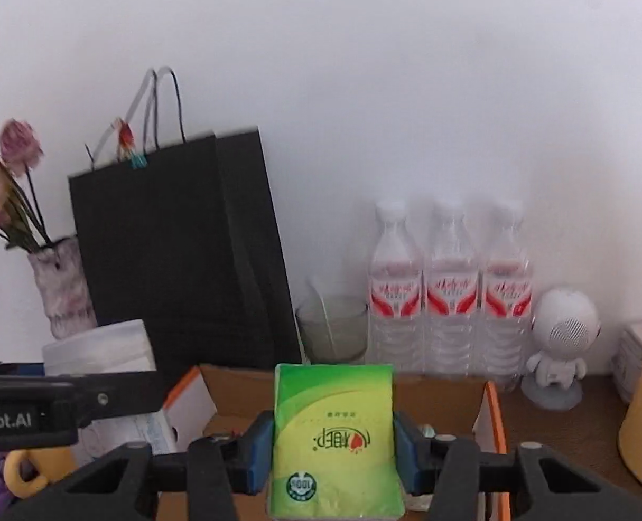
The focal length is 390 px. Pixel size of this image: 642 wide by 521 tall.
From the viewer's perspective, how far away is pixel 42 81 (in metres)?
0.507

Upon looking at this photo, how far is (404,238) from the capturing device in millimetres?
410

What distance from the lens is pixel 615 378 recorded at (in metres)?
0.388

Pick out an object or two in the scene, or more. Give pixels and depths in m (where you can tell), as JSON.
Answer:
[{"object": "green tissue pack", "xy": [335, 443], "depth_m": 0.117}, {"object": "glass", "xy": [333, 330]}, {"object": "cotton bud box", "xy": [98, 348]}]

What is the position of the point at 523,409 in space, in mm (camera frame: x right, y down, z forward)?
(233, 163, 384)

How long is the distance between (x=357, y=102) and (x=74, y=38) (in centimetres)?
47.8

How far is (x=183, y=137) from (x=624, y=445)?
61.8 centimetres

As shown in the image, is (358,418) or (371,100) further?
(371,100)

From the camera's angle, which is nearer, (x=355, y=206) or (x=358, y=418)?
(x=358, y=418)

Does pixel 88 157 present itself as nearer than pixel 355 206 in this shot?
No

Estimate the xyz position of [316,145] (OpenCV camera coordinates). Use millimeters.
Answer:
(-6, -132, 439)

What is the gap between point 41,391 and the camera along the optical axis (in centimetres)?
9.5

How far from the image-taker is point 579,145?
352 millimetres

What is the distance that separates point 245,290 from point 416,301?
0.590ft

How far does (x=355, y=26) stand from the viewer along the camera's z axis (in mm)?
381

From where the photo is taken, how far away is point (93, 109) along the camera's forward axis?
1.639 feet

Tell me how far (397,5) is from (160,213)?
341 mm

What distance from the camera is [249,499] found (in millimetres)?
317
